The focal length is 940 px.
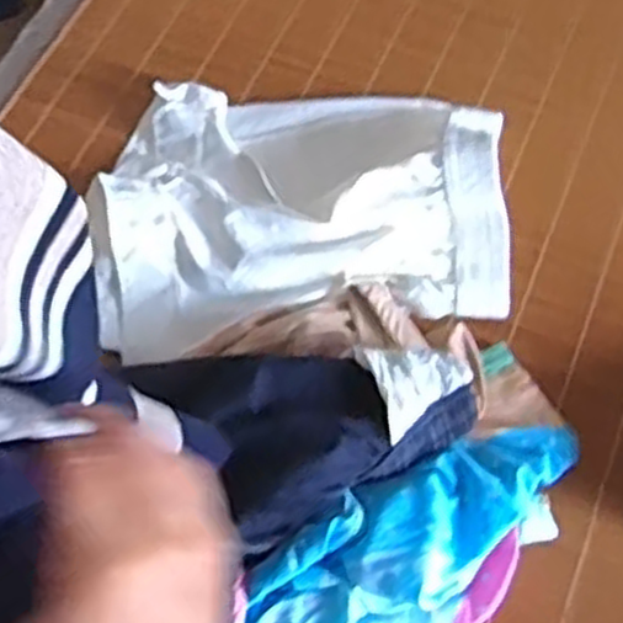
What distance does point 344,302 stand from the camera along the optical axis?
889mm

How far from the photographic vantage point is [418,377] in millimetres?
780

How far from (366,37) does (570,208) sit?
31.5 cm

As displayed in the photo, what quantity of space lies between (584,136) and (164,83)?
1.491 ft

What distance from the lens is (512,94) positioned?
39.62 inches

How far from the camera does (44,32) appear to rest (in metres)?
1.088

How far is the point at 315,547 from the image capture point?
0.742m

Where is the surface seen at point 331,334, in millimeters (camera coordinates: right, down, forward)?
(20, 20, 855)

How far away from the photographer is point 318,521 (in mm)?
756

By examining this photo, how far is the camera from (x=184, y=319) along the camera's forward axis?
3.000 feet

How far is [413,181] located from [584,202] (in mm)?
190

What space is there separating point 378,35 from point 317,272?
1.080ft

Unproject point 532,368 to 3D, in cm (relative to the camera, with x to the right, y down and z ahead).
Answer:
(21.2, 5.5, 87.8)

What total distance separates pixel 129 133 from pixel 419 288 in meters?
0.358

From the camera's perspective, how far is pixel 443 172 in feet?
2.922

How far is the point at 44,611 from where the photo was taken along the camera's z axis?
0.318 meters

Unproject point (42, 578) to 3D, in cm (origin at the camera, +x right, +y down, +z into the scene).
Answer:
(-8.5, 8.5, 32.1)

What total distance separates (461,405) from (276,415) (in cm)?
15.5
